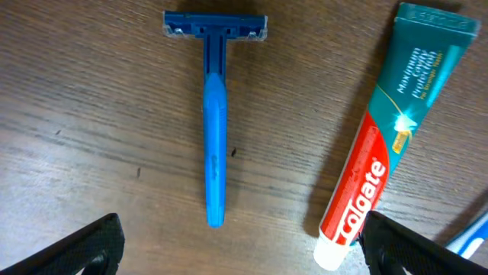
If some code reports x(the toothpaste tube seen at (x=435, y=33)) < x(the blue razor seen at (x=217, y=27)) for this photo, which way across the image, right or left, does its x-axis run? -> left
Trimming the picture from its left side, which would disappear sooner: the blue razor seen at (x=217, y=27) or the toothpaste tube seen at (x=435, y=33)? -> the blue razor
